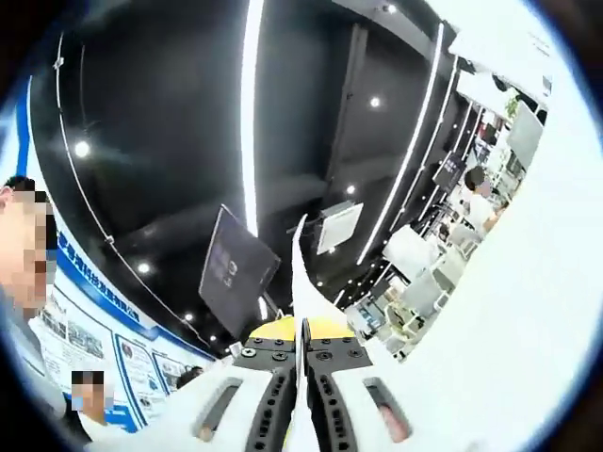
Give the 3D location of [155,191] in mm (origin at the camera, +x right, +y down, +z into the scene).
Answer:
(-1595, -413, 1726)

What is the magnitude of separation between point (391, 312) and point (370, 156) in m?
2.604

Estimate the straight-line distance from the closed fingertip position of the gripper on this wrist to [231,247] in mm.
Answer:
732

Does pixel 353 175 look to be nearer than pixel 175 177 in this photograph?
No

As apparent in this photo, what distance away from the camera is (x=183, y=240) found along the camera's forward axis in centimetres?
230.6

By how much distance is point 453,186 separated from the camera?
7.080 ft

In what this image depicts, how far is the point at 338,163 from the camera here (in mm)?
2984

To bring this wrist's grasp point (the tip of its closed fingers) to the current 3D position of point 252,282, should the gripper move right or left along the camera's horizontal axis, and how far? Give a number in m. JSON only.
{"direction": "left", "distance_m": 0.205}

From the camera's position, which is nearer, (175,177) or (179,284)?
(175,177)

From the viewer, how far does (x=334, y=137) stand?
8.522 ft

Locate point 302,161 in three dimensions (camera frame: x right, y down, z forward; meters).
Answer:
(0.018, -0.929, 2.619)

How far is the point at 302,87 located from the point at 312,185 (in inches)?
58.55

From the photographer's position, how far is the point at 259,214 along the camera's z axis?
2804 millimetres

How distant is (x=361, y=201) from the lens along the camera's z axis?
4019 mm

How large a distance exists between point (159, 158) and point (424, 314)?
11.313 ft

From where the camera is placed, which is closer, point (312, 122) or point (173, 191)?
point (173, 191)

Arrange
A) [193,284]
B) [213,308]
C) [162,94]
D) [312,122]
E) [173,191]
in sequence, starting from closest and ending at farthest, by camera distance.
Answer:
[213,308], [162,94], [173,191], [312,122], [193,284]

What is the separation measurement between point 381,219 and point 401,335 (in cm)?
345.7

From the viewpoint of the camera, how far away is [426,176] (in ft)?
16.647

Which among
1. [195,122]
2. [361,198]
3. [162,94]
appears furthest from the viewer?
[361,198]

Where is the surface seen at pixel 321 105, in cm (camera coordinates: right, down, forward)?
(25.4, -155.9, 215.9)

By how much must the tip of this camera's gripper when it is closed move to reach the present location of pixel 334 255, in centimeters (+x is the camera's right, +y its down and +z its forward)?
(80.2, 59.0, 466.2)

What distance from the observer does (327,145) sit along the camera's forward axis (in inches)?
104.08

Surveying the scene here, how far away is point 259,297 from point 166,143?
5.907ft

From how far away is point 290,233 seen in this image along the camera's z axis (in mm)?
3429

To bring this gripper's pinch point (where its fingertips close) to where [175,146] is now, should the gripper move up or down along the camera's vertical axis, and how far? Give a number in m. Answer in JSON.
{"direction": "up", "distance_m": 0.896}

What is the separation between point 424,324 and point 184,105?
3.511 m
